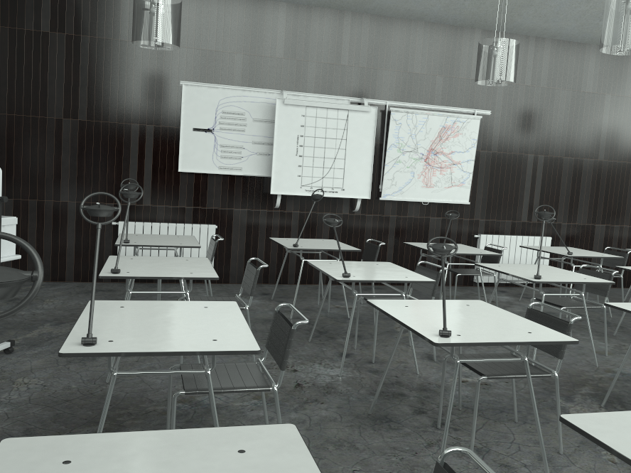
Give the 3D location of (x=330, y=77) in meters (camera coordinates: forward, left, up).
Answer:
(7.39, -0.17, 1.87)

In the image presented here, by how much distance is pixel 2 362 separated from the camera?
4.11 meters

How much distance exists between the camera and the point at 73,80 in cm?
673

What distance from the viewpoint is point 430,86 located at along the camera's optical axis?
7701mm

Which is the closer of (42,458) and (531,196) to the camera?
(42,458)

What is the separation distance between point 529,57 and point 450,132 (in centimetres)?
154

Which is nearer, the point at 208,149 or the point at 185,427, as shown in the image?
the point at 185,427

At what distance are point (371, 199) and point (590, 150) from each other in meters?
3.15

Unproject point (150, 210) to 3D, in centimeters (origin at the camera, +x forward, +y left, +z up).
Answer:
(705, 183, 29)

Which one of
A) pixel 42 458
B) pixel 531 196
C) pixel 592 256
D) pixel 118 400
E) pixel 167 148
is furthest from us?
pixel 531 196

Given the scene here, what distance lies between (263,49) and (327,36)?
2.55 feet

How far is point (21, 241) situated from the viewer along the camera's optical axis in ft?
3.12

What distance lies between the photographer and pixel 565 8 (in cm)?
735

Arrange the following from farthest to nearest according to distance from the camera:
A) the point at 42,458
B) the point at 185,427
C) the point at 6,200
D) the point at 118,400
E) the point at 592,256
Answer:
1. the point at 592,256
2. the point at 6,200
3. the point at 118,400
4. the point at 185,427
5. the point at 42,458

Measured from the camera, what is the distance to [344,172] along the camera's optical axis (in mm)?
7306

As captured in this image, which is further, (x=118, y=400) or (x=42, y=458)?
(x=118, y=400)

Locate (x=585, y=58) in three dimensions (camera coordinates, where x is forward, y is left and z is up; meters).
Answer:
(8.18, -3.56, 2.35)

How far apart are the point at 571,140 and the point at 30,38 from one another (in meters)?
6.60

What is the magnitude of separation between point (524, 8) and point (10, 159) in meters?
5.99

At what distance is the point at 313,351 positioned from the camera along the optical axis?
4731 mm

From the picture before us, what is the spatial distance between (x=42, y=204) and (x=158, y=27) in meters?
2.91

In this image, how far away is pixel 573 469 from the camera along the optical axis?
2978mm

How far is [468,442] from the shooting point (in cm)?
323
